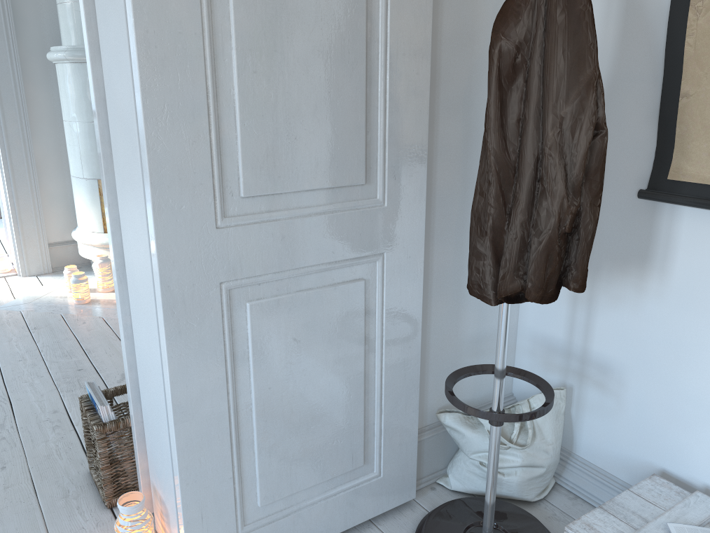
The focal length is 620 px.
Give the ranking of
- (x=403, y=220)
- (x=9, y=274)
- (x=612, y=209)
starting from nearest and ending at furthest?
(x=403, y=220) → (x=612, y=209) → (x=9, y=274)

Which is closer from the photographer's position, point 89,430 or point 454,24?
point 454,24

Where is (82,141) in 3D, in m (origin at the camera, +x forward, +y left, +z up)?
(3.50, 1.53, 0.70)

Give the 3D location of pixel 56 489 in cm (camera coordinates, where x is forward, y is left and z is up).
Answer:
(184, 89, -66)

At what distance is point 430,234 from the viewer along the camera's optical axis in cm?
167

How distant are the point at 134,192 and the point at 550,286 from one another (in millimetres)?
864

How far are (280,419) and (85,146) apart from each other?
268 cm

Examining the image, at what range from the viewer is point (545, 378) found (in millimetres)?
1918

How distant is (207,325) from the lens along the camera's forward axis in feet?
4.17

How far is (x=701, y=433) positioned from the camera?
1.53 metres

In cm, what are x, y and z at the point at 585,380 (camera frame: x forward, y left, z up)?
(179, -67, -33)

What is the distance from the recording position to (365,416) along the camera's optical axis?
1.59 meters

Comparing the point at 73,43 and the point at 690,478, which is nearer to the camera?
the point at 690,478

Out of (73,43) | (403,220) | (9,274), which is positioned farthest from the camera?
(9,274)

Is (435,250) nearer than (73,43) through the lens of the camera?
Yes

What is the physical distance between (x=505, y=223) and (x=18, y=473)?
1.67 metres

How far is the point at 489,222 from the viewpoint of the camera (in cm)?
126

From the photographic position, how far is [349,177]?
1382 millimetres

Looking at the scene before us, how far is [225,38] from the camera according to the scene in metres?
1.16

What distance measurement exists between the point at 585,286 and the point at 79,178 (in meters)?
3.16

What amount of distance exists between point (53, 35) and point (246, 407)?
10.7 feet

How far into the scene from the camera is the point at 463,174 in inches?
66.5

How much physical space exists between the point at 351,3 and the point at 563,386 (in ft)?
4.09
